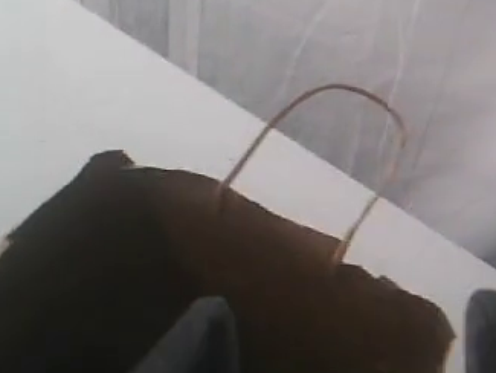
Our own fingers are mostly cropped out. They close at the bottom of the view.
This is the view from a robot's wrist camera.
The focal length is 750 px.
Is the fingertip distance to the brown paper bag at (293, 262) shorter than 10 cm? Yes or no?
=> no
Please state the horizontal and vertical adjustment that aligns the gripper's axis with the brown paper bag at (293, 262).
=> left: 2.0 cm, down: 10.1 cm
